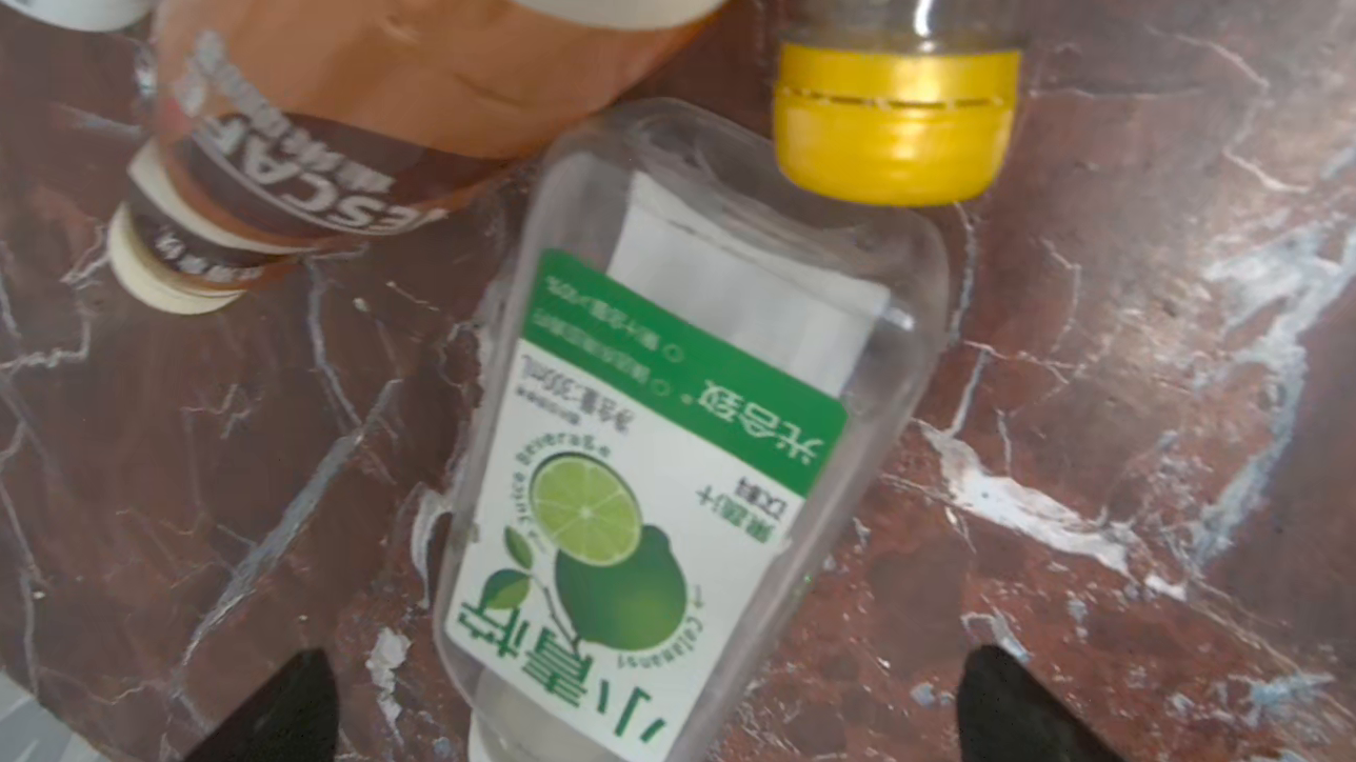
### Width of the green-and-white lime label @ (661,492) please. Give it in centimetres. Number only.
5.2

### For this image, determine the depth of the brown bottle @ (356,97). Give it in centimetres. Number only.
9.2

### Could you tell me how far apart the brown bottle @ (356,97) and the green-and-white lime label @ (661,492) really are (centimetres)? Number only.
7.2

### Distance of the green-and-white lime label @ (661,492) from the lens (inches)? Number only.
4.6

